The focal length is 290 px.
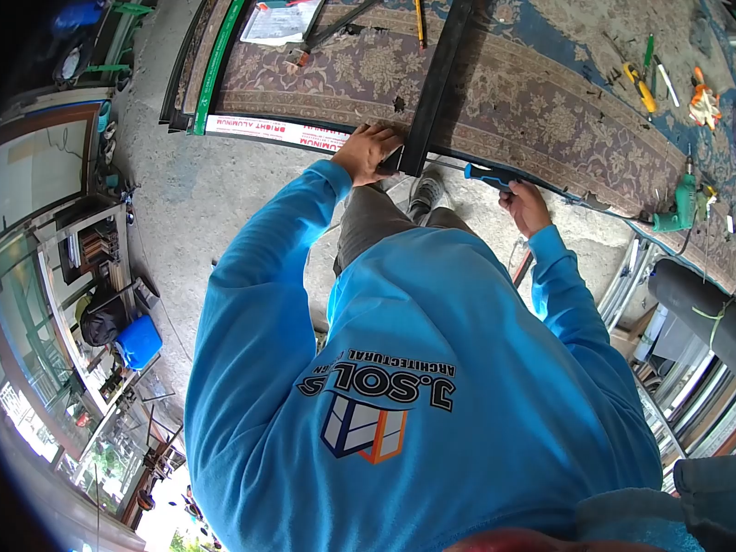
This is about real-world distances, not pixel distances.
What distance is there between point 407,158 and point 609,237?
137.5cm

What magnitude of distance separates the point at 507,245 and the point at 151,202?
83.83 inches

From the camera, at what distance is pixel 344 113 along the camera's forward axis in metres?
0.45

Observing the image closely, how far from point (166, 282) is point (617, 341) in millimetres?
3174

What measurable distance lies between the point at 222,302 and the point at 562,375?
31.4 centimetres

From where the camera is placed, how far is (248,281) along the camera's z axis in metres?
0.29

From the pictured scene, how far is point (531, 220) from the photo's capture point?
1.367ft

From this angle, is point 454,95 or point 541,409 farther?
point 454,95

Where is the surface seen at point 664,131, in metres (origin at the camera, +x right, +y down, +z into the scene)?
(0.665, -0.343, 0.306)

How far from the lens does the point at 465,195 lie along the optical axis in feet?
3.89

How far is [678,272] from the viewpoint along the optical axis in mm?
836

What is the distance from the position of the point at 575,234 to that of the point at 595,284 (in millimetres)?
398

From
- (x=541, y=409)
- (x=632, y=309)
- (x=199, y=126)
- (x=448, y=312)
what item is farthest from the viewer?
(x=632, y=309)

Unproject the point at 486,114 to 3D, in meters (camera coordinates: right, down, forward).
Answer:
(0.200, -0.289, 0.412)

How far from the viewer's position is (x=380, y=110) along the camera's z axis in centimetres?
44.1

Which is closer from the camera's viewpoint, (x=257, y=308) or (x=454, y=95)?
(x=257, y=308)

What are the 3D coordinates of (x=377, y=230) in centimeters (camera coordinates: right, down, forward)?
(1.9, -8.9, 55.1)

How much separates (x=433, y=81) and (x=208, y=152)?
1.36 metres

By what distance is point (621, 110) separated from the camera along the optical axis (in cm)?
33.1

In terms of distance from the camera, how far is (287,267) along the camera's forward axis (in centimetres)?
35.3

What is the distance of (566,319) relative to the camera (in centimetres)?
35.8

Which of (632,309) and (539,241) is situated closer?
(539,241)

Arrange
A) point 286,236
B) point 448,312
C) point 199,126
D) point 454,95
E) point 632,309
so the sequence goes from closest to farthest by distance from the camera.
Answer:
point 448,312 → point 286,236 → point 454,95 → point 199,126 → point 632,309
